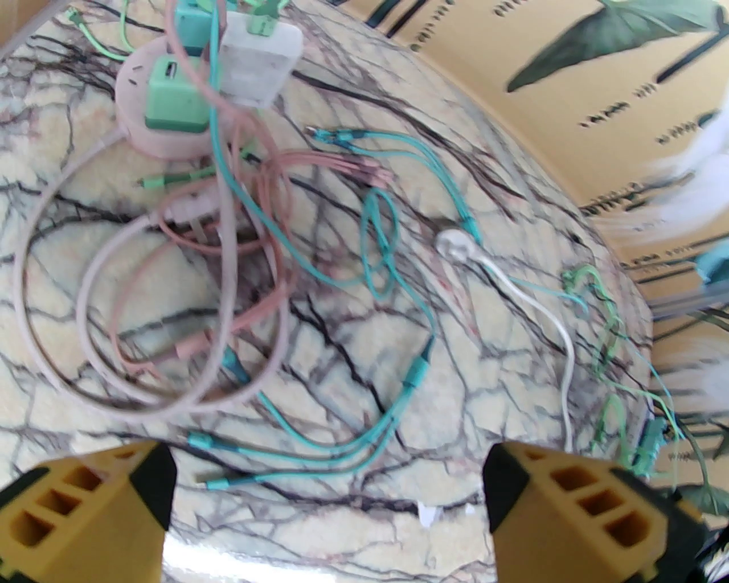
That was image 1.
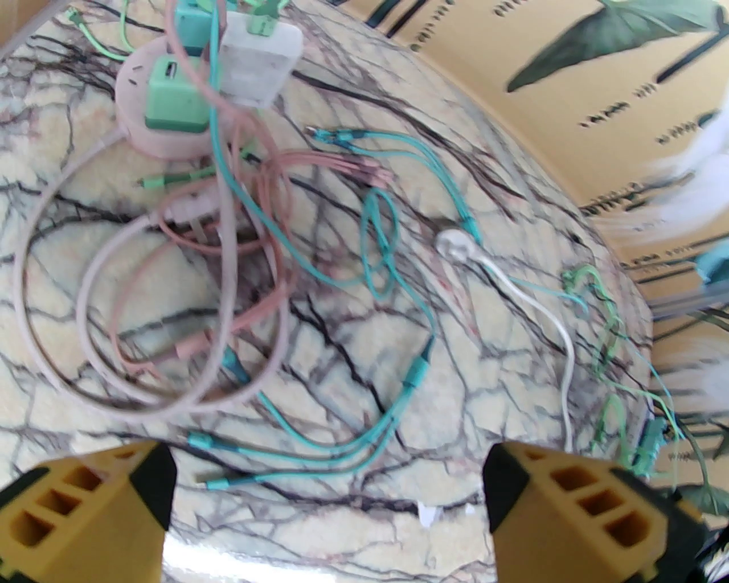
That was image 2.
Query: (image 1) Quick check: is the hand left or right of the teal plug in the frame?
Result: right
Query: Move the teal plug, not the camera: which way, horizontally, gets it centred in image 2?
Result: right
